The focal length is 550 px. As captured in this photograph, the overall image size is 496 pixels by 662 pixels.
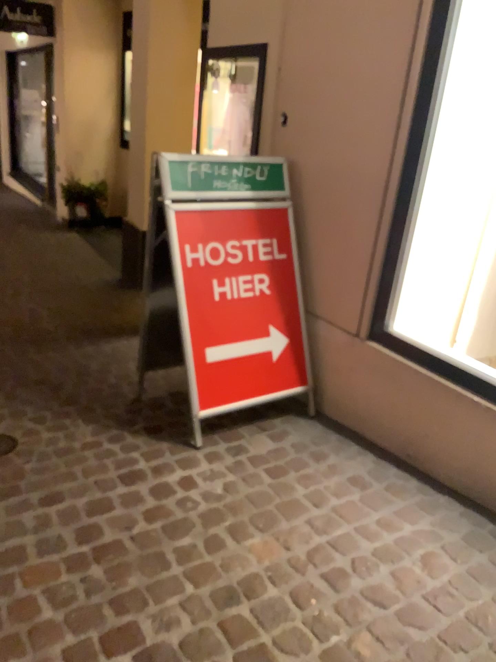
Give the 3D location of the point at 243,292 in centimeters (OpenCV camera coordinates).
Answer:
(-2, -14, 238)

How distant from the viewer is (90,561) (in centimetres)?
164

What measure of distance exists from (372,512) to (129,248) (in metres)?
3.35

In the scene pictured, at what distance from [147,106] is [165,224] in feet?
8.13

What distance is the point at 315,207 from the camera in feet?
8.08

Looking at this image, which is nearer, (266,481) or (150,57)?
(266,481)

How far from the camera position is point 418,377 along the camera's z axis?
2.10 m

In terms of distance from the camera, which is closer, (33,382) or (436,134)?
(436,134)

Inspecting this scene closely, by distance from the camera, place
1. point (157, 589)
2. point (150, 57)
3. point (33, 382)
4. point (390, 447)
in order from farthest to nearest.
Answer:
point (150, 57) → point (33, 382) → point (390, 447) → point (157, 589)

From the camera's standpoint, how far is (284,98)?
256cm

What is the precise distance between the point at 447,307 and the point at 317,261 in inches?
24.2

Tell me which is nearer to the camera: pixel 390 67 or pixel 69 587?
pixel 69 587

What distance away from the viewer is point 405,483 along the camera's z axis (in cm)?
203

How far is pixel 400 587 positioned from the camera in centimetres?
157

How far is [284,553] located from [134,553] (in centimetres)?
45

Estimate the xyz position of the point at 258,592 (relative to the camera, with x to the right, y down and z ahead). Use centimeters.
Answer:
(3, 75, 155)

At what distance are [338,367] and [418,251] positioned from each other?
612 mm

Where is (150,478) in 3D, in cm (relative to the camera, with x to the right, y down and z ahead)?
(-36, 57, 205)

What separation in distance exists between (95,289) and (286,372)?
229 centimetres

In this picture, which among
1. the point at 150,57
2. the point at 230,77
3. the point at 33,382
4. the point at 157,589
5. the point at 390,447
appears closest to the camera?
the point at 157,589

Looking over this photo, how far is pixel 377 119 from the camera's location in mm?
2137

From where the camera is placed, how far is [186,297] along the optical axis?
7.25 ft

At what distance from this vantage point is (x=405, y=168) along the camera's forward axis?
2072 mm
